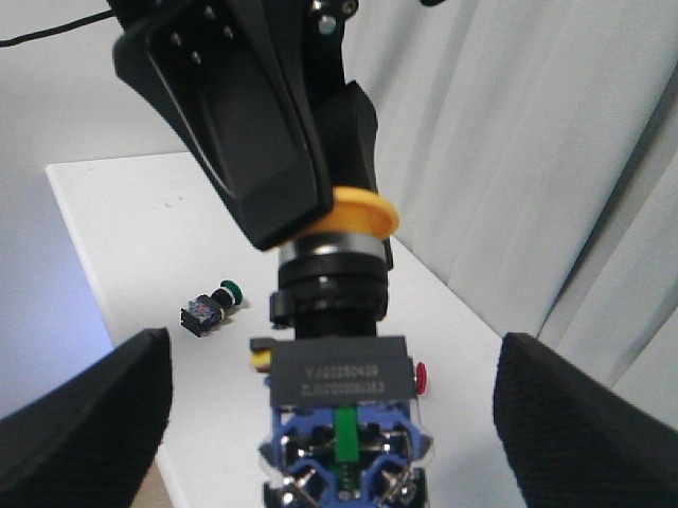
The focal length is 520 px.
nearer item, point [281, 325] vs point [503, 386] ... Point [503, 386]
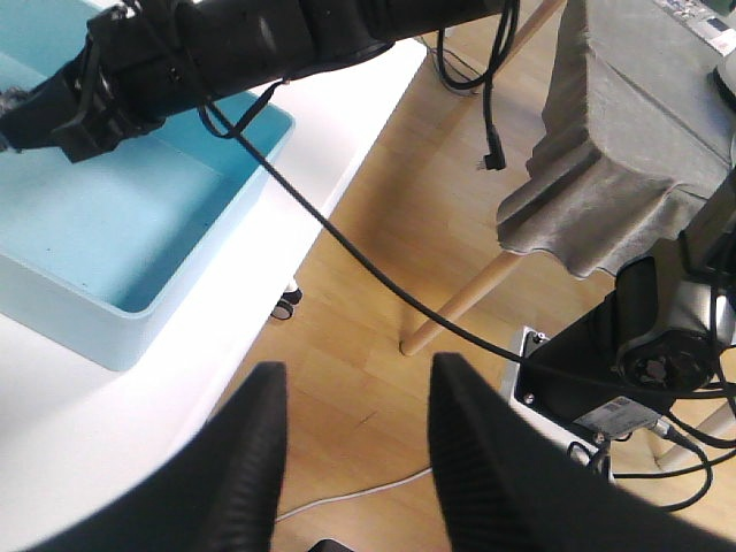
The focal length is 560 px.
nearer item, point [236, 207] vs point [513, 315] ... Point [236, 207]
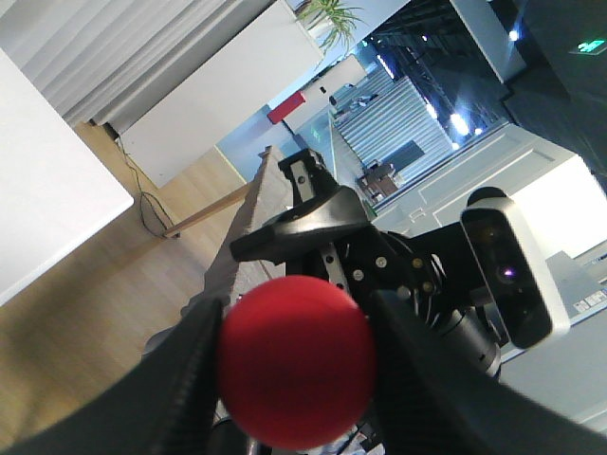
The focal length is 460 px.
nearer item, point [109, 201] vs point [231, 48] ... Point [109, 201]
